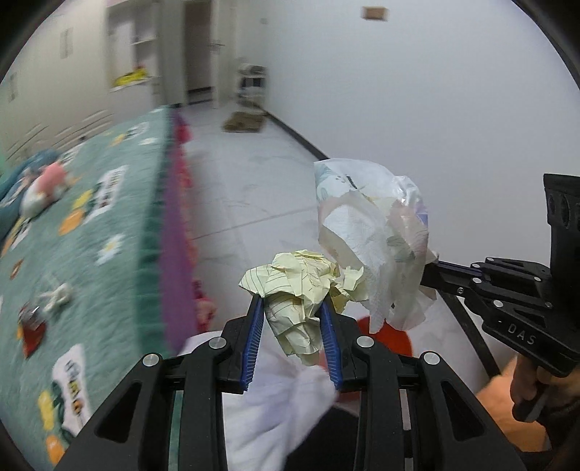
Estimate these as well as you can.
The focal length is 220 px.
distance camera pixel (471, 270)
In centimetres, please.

11.6 cm.

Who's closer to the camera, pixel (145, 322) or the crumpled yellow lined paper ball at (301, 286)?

The crumpled yellow lined paper ball at (301, 286).

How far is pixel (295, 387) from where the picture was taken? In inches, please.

9.2 in.

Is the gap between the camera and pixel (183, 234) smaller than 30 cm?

No.

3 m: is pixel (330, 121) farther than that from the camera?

No.

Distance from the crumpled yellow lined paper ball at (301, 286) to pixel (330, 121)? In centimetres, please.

157.0 cm.

